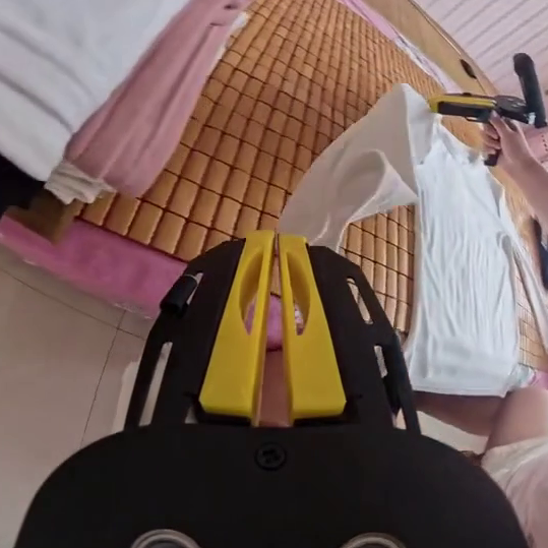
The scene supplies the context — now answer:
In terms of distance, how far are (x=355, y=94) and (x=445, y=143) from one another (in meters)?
0.300

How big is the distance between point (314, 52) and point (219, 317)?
527 millimetres

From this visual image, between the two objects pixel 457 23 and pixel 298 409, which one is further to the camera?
pixel 457 23

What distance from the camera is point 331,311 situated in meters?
0.087

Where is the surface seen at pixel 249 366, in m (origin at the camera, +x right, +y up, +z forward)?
(-0.006, -0.024, 0.073)

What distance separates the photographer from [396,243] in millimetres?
389

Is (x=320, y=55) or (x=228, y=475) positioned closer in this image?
(x=228, y=475)

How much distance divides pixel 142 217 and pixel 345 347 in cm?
22.4

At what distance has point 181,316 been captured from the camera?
0.275ft

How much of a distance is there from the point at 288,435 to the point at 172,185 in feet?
0.841

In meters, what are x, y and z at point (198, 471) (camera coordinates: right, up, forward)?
(-0.015, -0.039, 0.048)

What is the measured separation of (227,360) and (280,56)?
46.4cm

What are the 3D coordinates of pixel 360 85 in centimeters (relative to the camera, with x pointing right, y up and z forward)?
(16.3, 34.8, 44.4)

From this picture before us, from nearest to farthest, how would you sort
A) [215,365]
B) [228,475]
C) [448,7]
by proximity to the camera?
[228,475] < [215,365] < [448,7]

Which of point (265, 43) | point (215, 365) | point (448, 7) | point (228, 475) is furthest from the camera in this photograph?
point (448, 7)

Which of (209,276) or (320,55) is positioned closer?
(209,276)

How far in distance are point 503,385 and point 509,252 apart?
33.4 centimetres

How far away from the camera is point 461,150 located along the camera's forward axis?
1.920ft

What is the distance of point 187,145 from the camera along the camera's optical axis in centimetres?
27.2

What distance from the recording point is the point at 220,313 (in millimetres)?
85

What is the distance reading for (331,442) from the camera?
0.174 ft

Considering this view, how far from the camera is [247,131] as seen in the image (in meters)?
0.310

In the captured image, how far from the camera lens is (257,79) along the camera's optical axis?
33.6 cm
